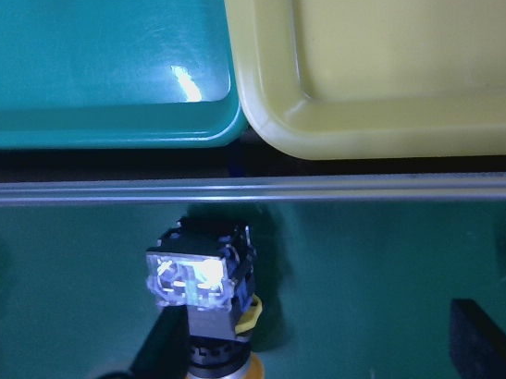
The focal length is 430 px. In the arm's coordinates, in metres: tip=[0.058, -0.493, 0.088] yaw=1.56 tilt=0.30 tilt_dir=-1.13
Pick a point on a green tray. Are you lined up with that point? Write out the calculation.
Green tray: at (107, 39)
Spot straight below the gripper: (327, 281)
Gap right in the image ≈ -0.142 m
Gap up in the image ≈ 0.103 m
Image right, in the arm's axes = (cos(yaw), sin(yaw)) = (cos(1.56), sin(1.56)) = (0.011, 1.000)
Image up, in the arm's axes = (-sin(yaw), cos(yaw)) = (-1.000, 0.011)
Move = gap right × image right + gap up × image up = -0.142 × (0.011, 1.000) + 0.103 × (-1.000, 0.011) = (-0.105, -0.141) m
Target = tip + move = (0.058, -0.493) + (-0.105, -0.141) = (-0.047, -0.634) m
Length of the move = √((-0.105)² + (-0.141)²) = 0.176 m
Lined up (within 0.02 m)? 0.176 ≥ 0.02, so no
